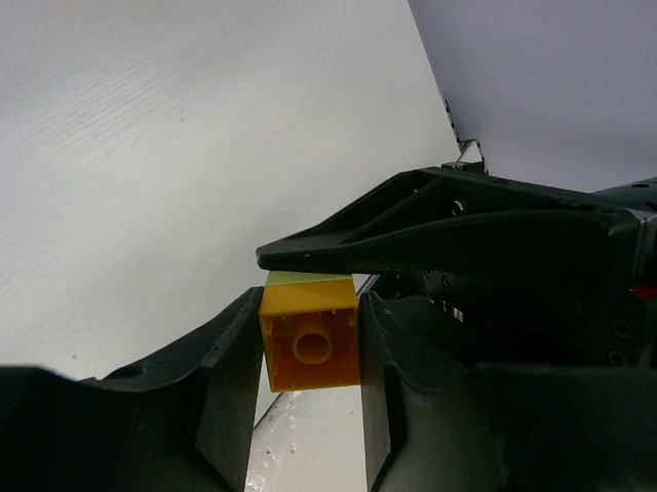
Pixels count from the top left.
> Depth of pixel (497,127) from the viewer (centimeters)?
Close to 66.3 cm.
> Checking: how far is pixel (117,295) from pixel (76,158) (centimeters)?
I'd say 11.1 cm.
> Say how far pixel (224,421) is from pixel (247,388). [centimeters]
About 2.5 cm.
> Figure out whether pixel (247,388) or pixel (224,421) is nearer the camera.
Pixel (224,421) is closer.
> How far back from the lens is pixel (44,278) (centimeters)?
Looks like 29.1 cm.
> Measure how far pixel (44,278) and pixel (497,127) are from each other. [centimeters]
They're about 65.7 cm apart.
> Does pixel (76,158) lie beyond 41 cm of the camera?
no
> Work out how far pixel (117,295) is from the camera's viewpoint. [centimeters]
Roughly 32.6 cm from the viewpoint.
